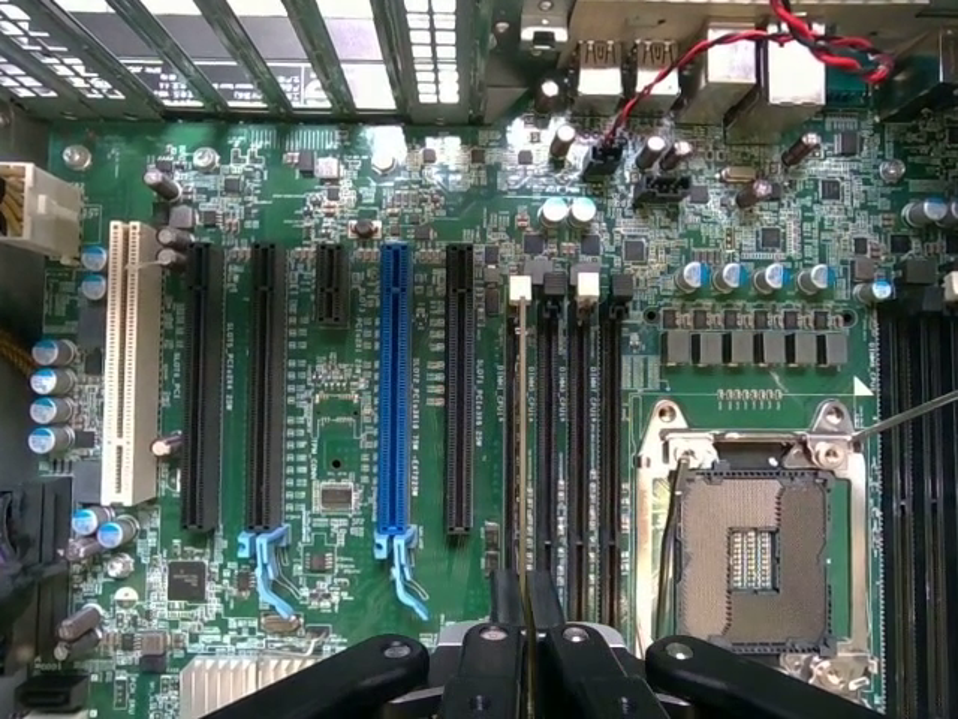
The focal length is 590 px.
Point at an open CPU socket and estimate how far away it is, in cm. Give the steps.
Location: (756, 556)
Opposite edges: (639, 548), (865, 548)
Size in the image = 865 - 639 = 226 px
Real size: about 7.6 cm
Distance = focal length * real size / size in the image = 590 * 7.6 / 226 = 19.8 cm
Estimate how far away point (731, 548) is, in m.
0.191
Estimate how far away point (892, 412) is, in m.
0.191
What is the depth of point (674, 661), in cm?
10.1
